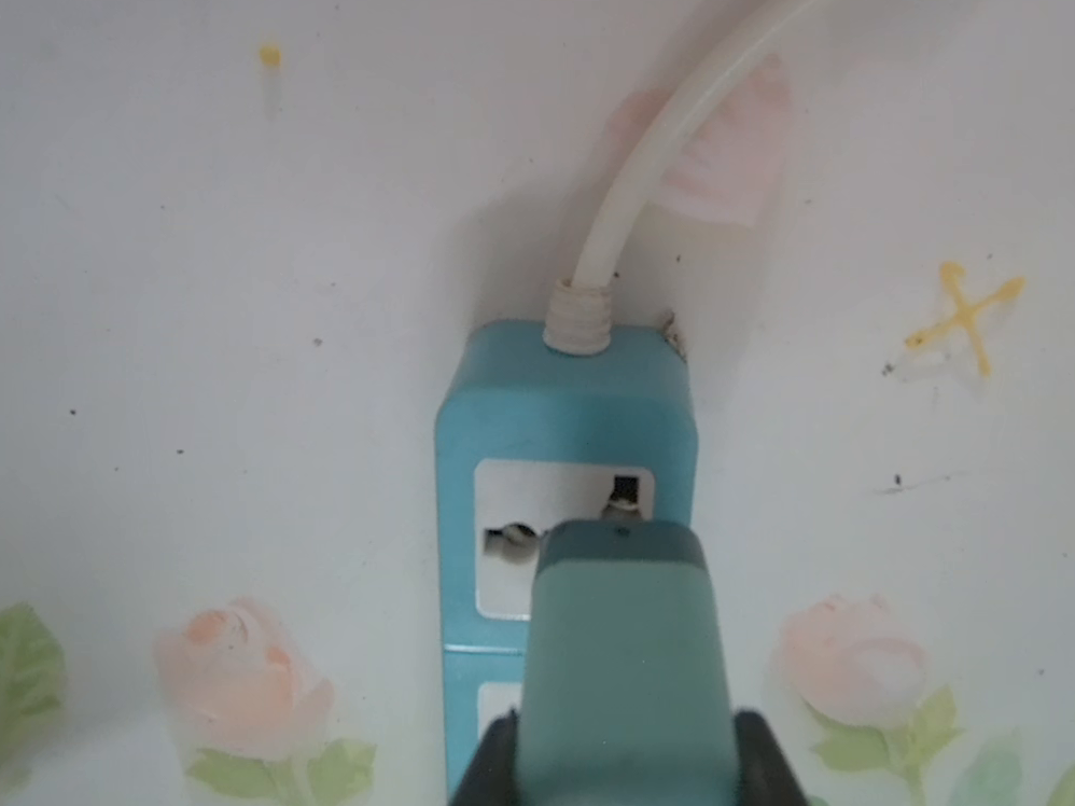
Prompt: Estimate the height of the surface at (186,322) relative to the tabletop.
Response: 0.0 cm

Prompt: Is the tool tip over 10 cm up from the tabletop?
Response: nope

